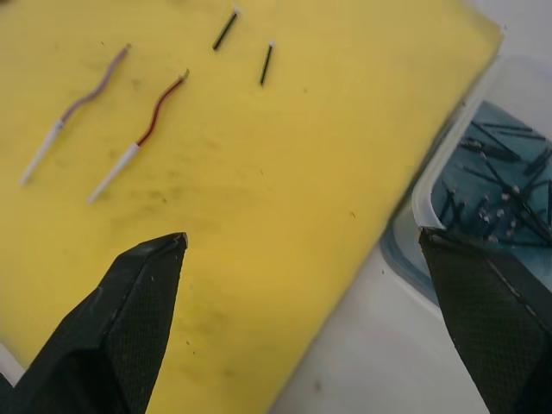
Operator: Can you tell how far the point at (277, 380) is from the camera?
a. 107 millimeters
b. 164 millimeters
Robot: b
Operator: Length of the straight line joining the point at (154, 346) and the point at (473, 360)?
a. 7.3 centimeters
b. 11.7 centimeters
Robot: a
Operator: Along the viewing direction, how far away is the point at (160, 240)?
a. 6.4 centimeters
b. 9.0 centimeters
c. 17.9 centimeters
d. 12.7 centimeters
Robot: b
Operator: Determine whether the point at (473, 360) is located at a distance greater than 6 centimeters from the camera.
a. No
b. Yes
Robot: b
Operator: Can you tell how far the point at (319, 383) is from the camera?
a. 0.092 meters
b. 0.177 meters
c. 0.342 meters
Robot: b
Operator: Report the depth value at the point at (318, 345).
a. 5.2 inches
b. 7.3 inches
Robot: b
